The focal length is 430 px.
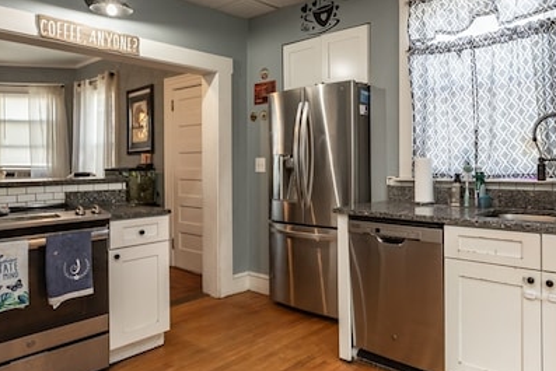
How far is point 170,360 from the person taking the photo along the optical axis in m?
2.86

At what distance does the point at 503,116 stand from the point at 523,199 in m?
0.51

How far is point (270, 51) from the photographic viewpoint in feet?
13.0

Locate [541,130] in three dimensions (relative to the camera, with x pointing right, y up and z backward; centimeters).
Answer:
(150, 31, -225)

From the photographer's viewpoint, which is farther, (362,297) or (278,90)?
(278,90)

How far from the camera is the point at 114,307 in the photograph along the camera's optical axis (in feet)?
9.20

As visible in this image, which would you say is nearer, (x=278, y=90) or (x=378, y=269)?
(x=378, y=269)

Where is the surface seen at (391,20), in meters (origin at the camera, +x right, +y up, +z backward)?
(0.84, 1.22, -3.03)

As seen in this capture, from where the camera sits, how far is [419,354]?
2.29 m

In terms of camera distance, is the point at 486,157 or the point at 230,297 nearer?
the point at 486,157

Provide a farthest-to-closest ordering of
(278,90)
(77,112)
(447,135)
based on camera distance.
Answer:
(77,112) → (278,90) → (447,135)

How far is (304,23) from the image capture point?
3.65m

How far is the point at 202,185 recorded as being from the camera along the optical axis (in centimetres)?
450

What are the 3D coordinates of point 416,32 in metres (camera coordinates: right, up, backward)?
(0.96, 1.06, -2.82)

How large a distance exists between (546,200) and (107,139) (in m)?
5.17

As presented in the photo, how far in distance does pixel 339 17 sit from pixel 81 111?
13.8ft

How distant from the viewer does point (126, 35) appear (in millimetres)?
3271

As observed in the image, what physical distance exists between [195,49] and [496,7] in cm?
242

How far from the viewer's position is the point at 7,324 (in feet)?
7.89

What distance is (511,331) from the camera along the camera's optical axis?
6.27 ft

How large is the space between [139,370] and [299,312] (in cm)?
127

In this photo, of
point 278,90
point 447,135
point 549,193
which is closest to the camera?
point 549,193

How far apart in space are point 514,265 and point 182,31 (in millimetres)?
3072
